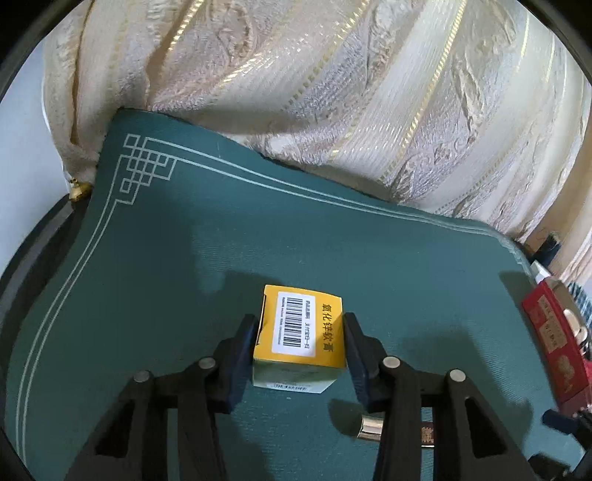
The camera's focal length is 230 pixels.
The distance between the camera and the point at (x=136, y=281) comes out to 15.7cm.
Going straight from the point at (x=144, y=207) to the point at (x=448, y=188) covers 42.0cm.
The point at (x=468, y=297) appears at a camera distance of 21.6cm.
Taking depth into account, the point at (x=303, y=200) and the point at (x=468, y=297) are 24.1cm apart.
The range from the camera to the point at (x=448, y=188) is 28.9cm.
